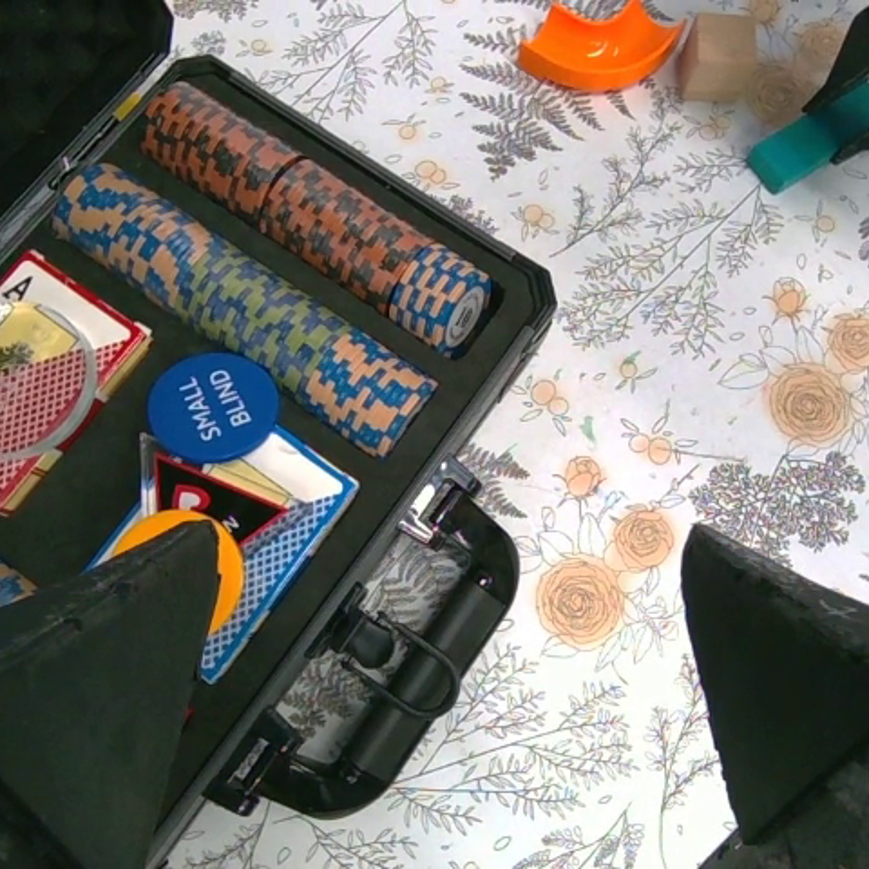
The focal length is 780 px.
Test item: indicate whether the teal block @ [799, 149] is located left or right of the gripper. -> Pretty sure it's right.
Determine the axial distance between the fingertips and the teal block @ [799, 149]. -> 28.4 centimetres in the pointing direction.
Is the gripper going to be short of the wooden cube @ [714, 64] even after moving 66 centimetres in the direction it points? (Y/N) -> N
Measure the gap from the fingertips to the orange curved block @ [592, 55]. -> Close to 34.2 centimetres.
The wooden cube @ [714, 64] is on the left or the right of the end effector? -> Right, that's it.
